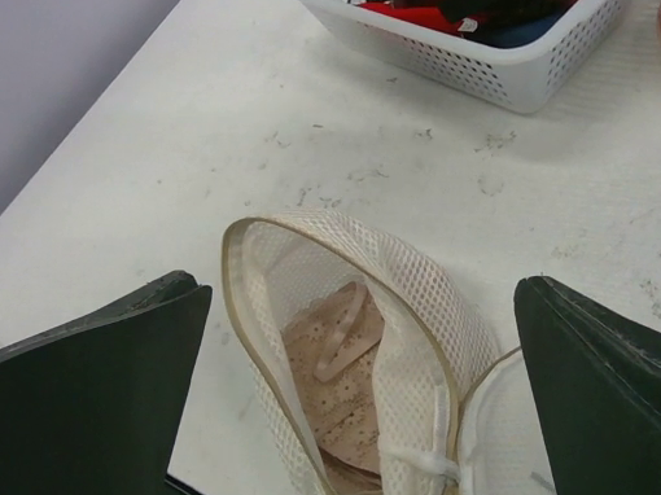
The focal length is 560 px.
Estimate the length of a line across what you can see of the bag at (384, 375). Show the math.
True size ≈ 15.7 cm
Opposite edges: (264, 407), (497, 346)
Apparent size = √((497 - 264)² + (407 - 346)²) = 241 px
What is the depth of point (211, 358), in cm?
46.9
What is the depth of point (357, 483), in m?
0.332
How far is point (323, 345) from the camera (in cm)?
39.1
